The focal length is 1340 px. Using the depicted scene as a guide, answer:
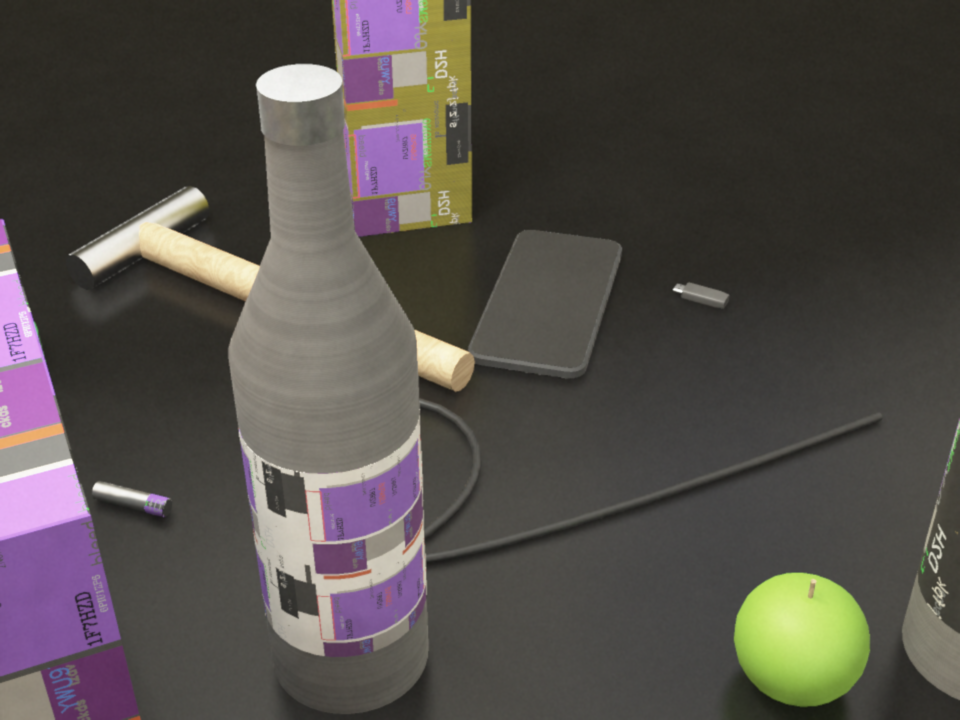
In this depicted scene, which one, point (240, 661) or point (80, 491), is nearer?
point (80, 491)

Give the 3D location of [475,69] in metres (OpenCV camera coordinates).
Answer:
(-0.004, -0.256, 1.180)

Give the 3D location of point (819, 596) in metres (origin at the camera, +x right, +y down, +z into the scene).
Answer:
(0.154, 0.107, 0.607)

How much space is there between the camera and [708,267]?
3.039 feet

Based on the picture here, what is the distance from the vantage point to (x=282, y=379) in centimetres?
51.2

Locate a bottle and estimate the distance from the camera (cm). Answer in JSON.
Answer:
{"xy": [329, 423], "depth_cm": 51.9}

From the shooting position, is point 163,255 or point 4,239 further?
point 163,255

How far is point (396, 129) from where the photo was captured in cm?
91.5

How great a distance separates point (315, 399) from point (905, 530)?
1.202 feet

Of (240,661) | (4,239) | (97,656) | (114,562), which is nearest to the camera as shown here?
(97,656)

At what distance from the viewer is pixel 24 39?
1233mm

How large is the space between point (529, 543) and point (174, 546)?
18.9 cm

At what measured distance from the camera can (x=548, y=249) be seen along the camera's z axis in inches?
36.61

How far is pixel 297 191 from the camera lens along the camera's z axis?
48.3cm

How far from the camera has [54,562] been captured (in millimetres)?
464

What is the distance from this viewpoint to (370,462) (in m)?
0.538

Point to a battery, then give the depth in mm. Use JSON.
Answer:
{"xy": [132, 499], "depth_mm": 728}

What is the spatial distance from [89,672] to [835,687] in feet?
1.058

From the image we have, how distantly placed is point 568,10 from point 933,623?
814 mm
